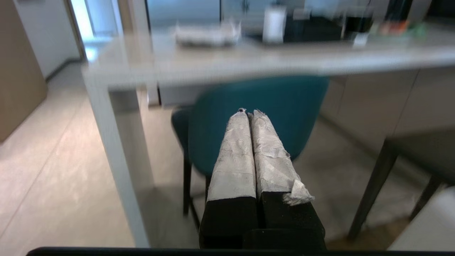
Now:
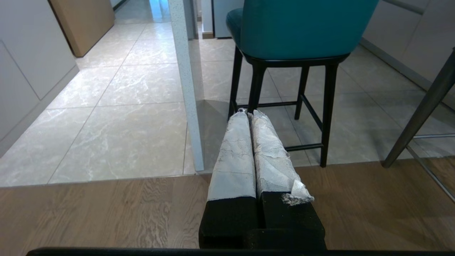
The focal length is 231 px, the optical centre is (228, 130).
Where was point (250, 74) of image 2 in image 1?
hidden
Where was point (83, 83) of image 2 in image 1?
[1, 181]
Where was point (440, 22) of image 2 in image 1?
[359, 91]
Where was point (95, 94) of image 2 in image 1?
[15, 196]
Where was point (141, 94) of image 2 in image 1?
[78, 188]
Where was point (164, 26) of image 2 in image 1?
hidden
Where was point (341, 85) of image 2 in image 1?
hidden
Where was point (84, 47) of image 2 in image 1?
[4, 132]
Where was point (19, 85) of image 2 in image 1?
out of view
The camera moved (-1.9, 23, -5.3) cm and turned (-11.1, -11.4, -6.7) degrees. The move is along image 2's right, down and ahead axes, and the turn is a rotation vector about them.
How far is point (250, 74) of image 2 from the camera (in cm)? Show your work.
Match in image 1: hidden, so can't triangulate
Depth ≈ 182.7 cm
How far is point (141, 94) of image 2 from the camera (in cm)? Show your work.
Match in image 1: (78, 188)
Lens distortion: small
With the camera's turn undone = (78, 188) rotated by (11.1, 11.4, 6.7) degrees = (136, 126)
Shift in y = 126 − 94 = 32 px
Pixels from centre = 126 − 130 = -4 px
Depth = (focal length × move down − pixels from centre × move ahead) / shift = (231 × 23 − (-4) × (-5.3)) / 32 = (5313 − 21.2) / 32 = 5291.8 / 32 = 165.4 cm
